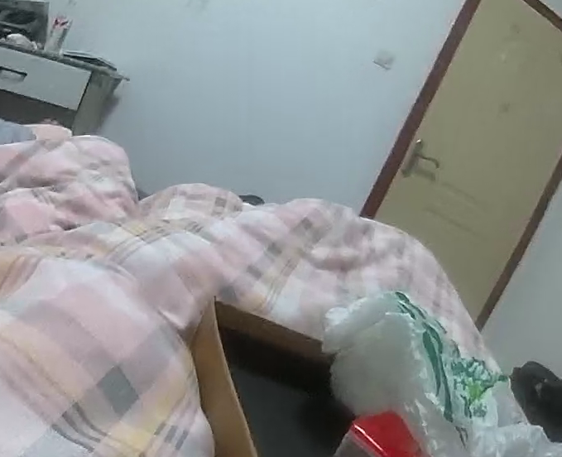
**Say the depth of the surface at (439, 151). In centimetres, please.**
228.7cm.

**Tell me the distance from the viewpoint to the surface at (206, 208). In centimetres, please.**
58.8cm.

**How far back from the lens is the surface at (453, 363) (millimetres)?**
235mm.

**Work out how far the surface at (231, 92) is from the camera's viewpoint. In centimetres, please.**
211.7cm.

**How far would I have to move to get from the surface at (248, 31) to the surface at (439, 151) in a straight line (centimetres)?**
100.4cm.

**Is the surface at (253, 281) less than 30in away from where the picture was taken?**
Yes.

